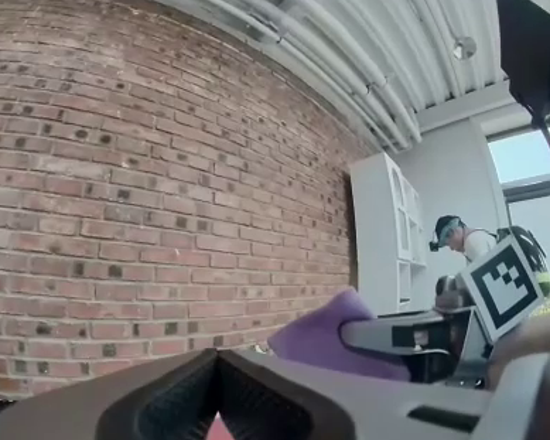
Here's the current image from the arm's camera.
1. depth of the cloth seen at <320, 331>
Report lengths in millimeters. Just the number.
226
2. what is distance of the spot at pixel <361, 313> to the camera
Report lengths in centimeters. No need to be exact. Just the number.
22
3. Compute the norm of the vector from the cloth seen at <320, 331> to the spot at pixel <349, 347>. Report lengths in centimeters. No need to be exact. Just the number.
4
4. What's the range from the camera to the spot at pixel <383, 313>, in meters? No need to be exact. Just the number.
1.17
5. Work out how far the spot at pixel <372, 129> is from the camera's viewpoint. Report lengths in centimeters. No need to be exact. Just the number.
219
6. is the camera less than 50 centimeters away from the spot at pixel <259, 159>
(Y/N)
N
